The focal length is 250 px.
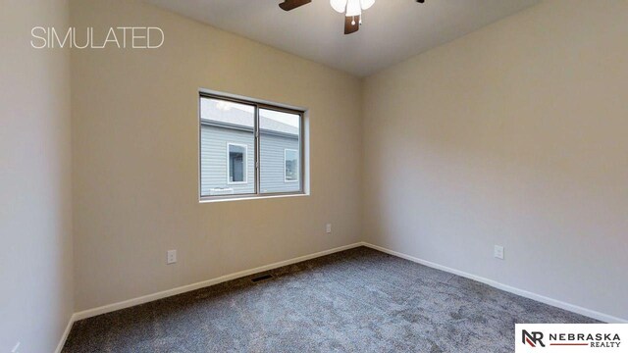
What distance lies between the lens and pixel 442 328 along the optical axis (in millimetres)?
1833

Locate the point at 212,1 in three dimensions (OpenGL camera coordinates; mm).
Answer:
(-866, 1494, -2162)

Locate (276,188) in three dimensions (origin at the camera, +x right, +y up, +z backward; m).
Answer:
(-0.48, -0.16, -3.21)

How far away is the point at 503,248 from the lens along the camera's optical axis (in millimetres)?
2457

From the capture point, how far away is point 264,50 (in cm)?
289

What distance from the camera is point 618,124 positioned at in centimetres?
186

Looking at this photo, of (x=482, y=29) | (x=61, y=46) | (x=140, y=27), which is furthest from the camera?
(x=482, y=29)

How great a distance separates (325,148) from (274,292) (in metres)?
1.92

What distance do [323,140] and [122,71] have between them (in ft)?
7.31

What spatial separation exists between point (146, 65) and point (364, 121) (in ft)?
9.12

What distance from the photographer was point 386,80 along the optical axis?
354cm

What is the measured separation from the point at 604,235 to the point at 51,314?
383cm

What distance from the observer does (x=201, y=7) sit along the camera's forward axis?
224 centimetres

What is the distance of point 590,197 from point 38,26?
12.7ft

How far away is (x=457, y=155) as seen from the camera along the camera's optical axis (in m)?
2.80

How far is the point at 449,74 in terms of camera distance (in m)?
2.85

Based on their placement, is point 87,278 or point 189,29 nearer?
point 87,278

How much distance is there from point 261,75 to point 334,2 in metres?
1.22

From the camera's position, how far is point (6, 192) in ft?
3.47

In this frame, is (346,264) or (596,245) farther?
(346,264)

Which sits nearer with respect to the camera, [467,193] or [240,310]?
[240,310]

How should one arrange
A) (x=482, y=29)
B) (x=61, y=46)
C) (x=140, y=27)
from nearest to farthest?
(x=61, y=46) → (x=140, y=27) → (x=482, y=29)

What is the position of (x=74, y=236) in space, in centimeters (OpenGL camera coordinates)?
(-182, -46, -192)
